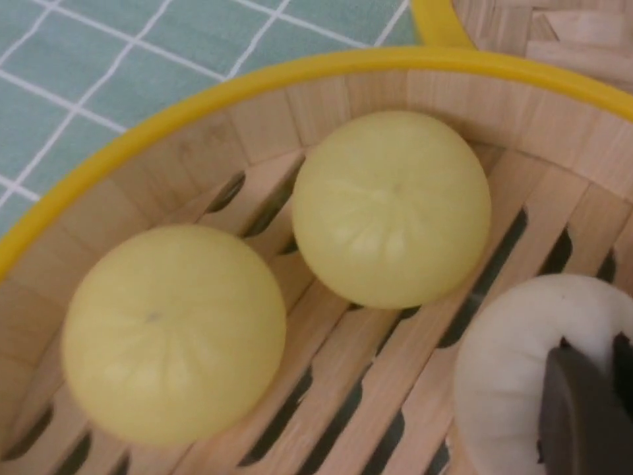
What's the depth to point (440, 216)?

About 15 cm.

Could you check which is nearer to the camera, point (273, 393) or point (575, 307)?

Point (575, 307).

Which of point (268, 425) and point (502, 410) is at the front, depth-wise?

Point (502, 410).

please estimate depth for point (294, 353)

About 17 cm.

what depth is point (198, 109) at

About 17 cm.

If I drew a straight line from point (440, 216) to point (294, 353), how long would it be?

About 6 cm.

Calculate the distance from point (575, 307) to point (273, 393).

About 9 cm.

